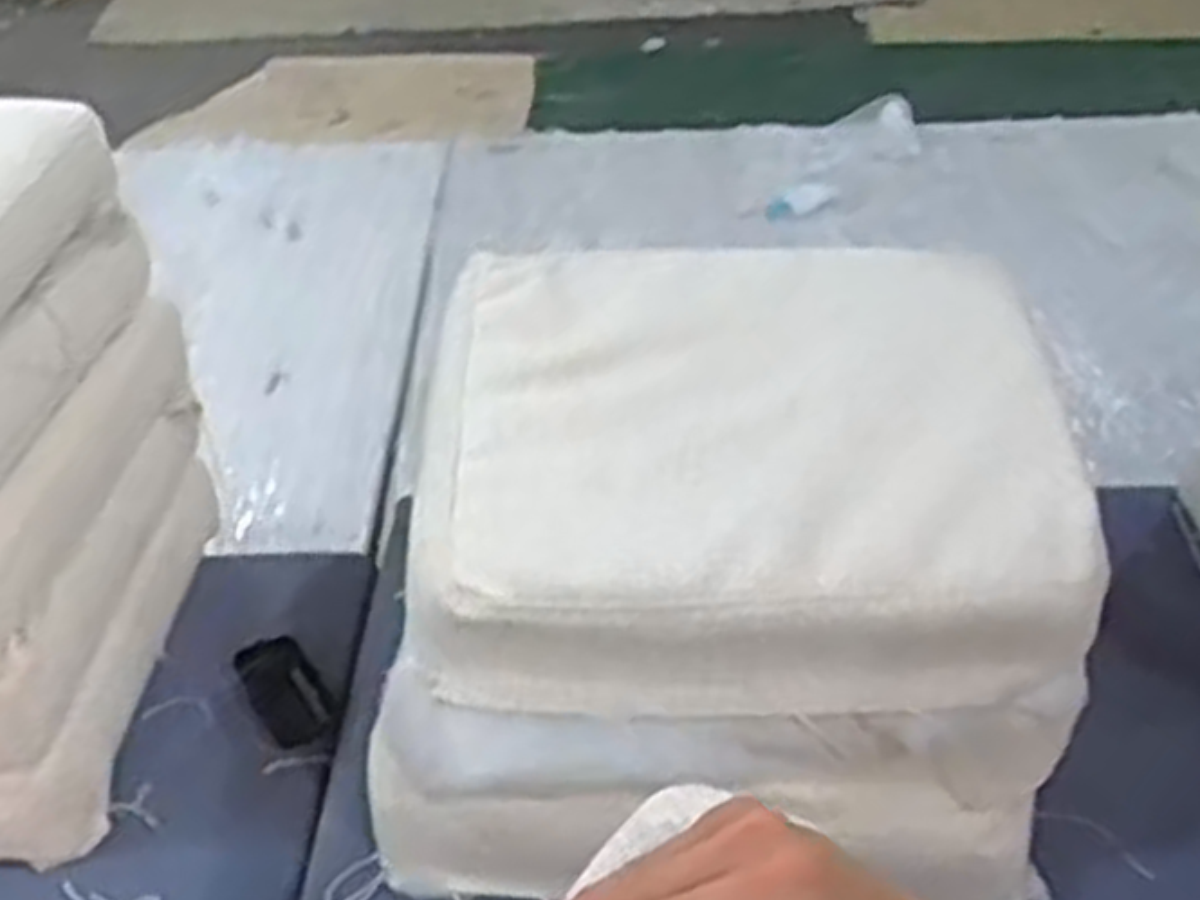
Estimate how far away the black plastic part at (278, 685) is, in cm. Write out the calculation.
Edge pixels: (257, 640), (314, 744)
Real size ≈ 9.5 cm
Size in the image = √((314 - 257)² + (744 - 640)²) = 119 px
Focal length ≈ 1430 px
Distance from the camera = focal length × real size / size in the image = 1430 × 9.5 / 119 = 114.2 cm
